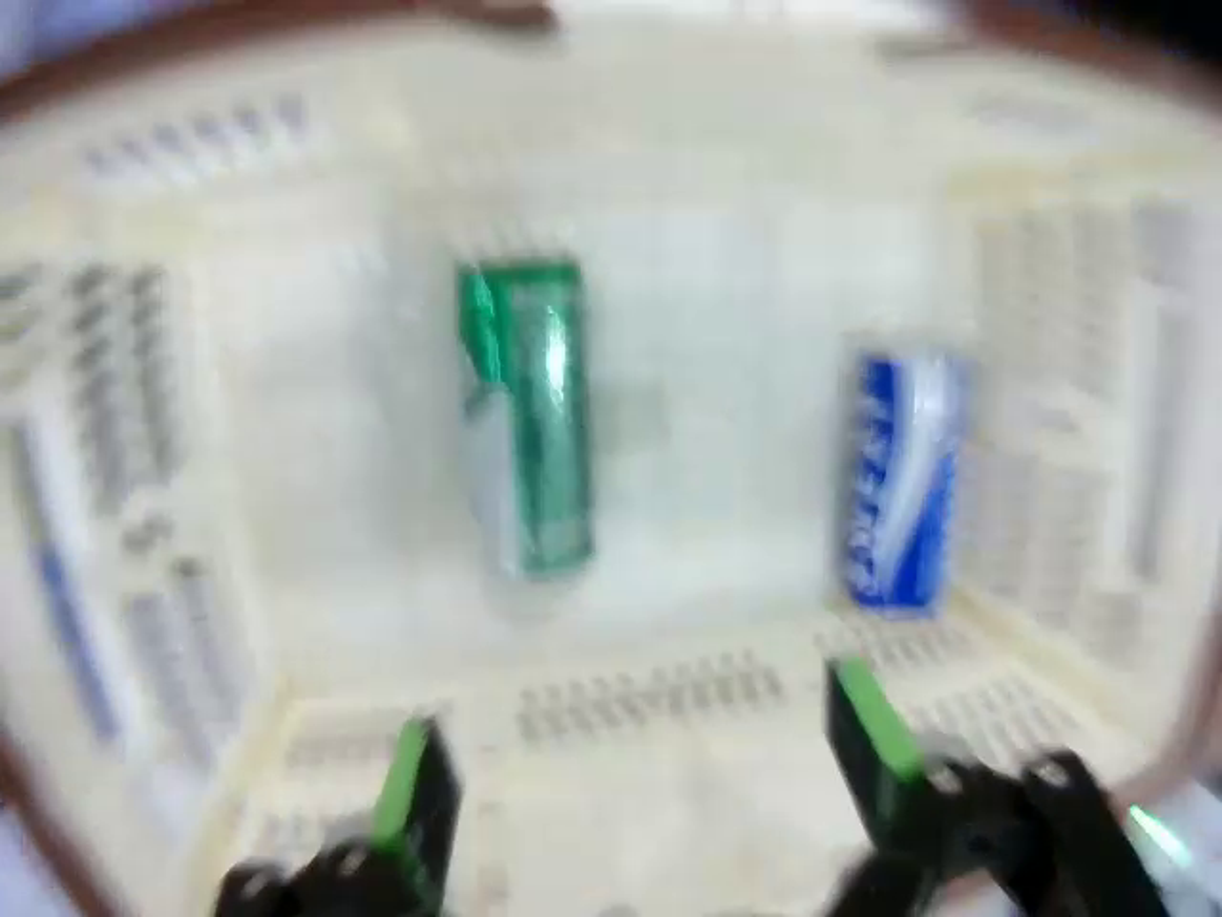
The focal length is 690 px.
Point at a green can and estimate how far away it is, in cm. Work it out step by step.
Location: (524, 419)
Endpoints: (518, 260), (535, 575)
Apparent size = √((535 − 518)² + (575 − 260)²) = 315 px
Real size ≈ 12.7 cm
Depth = focal length × real size / apparent size = 690 × 12.7 / 315 = 27.8 cm
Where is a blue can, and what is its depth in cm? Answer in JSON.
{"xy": [898, 478], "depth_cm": 30.5}
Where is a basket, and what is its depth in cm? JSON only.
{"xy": [174, 440], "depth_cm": 23.4}
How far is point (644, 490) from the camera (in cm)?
33.1
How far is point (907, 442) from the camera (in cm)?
29.8
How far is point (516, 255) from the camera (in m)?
0.295
